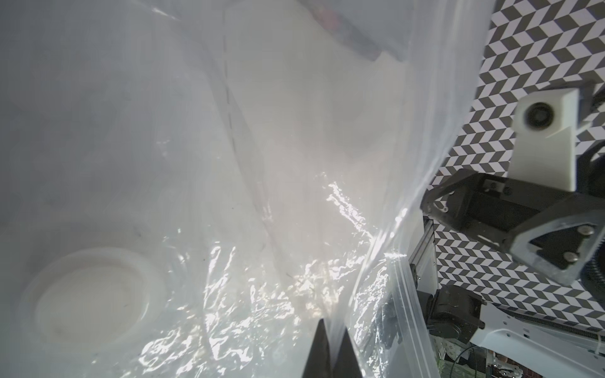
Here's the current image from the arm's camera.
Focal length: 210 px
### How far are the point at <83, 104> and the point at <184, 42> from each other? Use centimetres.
approx. 7.6 centimeters

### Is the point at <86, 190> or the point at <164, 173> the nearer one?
the point at <86, 190>

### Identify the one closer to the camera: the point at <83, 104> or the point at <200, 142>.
the point at <83, 104>

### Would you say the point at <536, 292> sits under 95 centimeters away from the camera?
yep

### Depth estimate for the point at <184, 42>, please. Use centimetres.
approx. 15.4 centimeters

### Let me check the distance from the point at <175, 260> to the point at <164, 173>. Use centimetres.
approx. 6.1 centimeters

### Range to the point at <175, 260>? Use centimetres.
approx. 15.7 centimeters

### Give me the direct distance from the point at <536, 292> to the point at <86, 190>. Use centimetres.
approx. 96.3 centimeters

